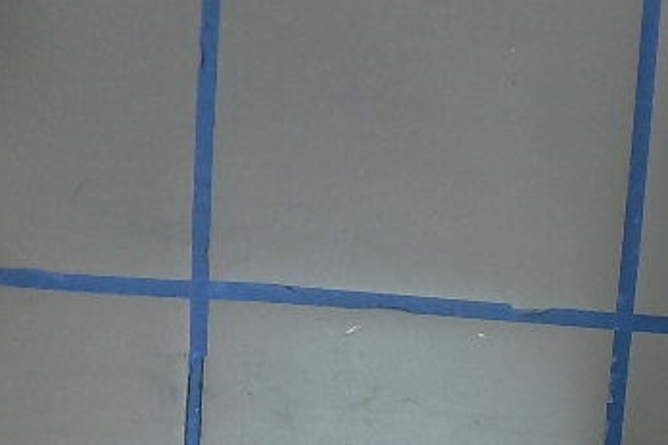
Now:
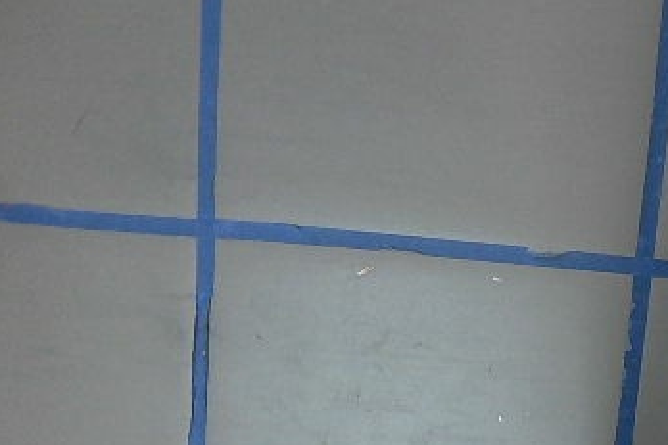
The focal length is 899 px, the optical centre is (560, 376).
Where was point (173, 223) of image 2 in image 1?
[168, 285]
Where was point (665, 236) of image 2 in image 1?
[643, 293]
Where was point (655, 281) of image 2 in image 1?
[635, 335]
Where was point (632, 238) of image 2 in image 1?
[612, 295]
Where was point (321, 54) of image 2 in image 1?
[312, 123]
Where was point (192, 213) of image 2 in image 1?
[187, 276]
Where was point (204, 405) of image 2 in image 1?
out of view
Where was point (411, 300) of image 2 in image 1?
[399, 356]
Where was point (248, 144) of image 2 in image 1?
[241, 209]
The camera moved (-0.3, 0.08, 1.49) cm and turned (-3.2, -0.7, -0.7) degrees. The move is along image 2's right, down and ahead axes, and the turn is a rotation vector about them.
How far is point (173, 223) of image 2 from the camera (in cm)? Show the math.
In image 1: (168, 285)
Lens distortion: small
Corrected for the turn = (168, 285) rotated by (3.2, 0.7, 0.7) degrees = (180, 230)
Parallax in x = 180 - 173 = 7 px, too small to triangulate
Estimated depth: about 48.8 cm
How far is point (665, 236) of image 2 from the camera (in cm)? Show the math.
In image 1: (643, 293)
Lens distortion: small
Corrected for the turn = (643, 293) rotated by (3.2, 0.7, 0.7) degrees = (656, 243)
Parallax in x = 656 - 665 = -9 px, too small to triangulate
Estimated depth: about 48.6 cm
